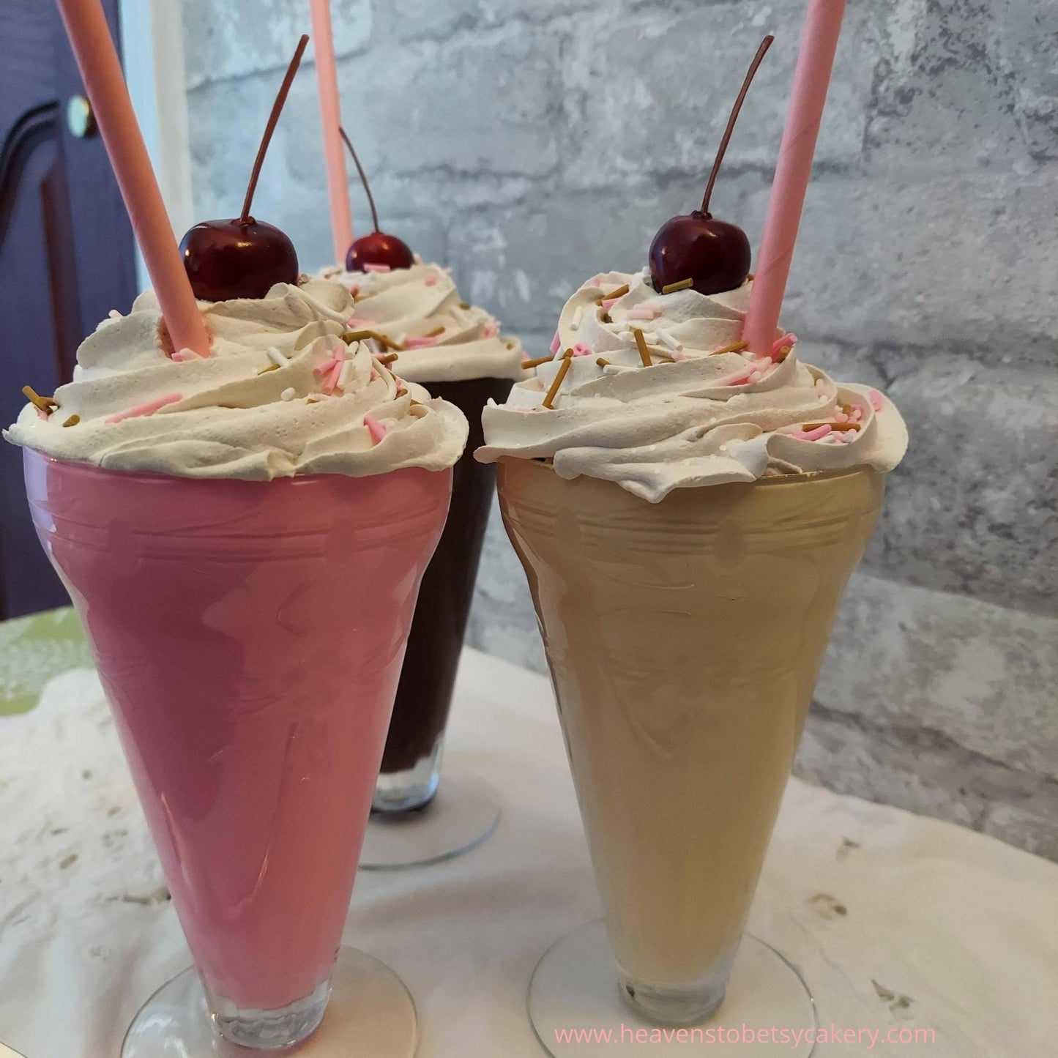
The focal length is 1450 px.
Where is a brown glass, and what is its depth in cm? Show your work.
Position in the image: (446, 589)
Opposite edges: (408, 769), (487, 379)
Size in pixels = √((487 − 408)² + (769 − 379)²) = 398 px
True size ≈ 12.5 cm
Depth = focal length × true size ÷ size in pixels = 1450 × 12.5 ÷ 398 = 45.5 cm
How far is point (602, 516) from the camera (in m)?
0.330
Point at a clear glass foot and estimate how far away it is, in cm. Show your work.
Position in the image: (433, 825)
Opposite edges: (360, 860), (497, 796)
Size in pixels = √((497 − 360)² + (860 − 796)²) = 151 px
True size ≈ 4.9 cm
Depth = focal length × true size ÷ size in pixels = 1450 × 4.9 ÷ 151 = 47.1 cm
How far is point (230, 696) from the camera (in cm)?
32.4
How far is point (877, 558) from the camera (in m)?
0.472
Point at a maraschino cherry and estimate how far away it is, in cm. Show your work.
Position in the image: (244, 237)
Opposite edges: (222, 301), (304, 36)
Size in pixels = √((304 − 222)² + (301 − 36)²) = 277 px
True size ≈ 6.5 cm
Depth = focal length × true size ÷ size in pixels = 1450 × 6.5 ÷ 277 = 34.0 cm
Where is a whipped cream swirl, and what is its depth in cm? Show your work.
Position in the image: (682, 399)
Opposite edges: (485, 408), (901, 421)
Size in pixels = √((901 − 485)² + (421 − 408)²) = 416 px
True size ≈ 9.7 cm
Depth = focal length × true size ÷ size in pixels = 1450 × 9.7 ÷ 416 = 33.8 cm
